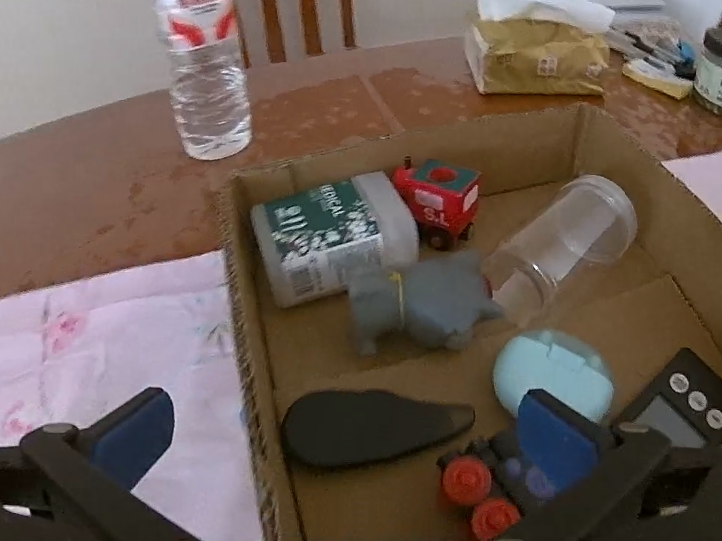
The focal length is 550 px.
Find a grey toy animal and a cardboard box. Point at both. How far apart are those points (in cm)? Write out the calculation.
Grey toy animal: pixel (436, 299), depth ≈ 25.6 cm
Cardboard box: pixel (687, 285), depth ≈ 27.9 cm
Gap in the image plane ≈ 15.7 cm
Depth gap = 27.9 - 25.6 = 2.3 cm
Total distance = √(gap in the image plane² + depth gap²) = √(15.7² + 2.3²) = 15.9 cm
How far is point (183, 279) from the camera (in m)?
0.35
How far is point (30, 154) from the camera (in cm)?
50.4
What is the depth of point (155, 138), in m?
0.49
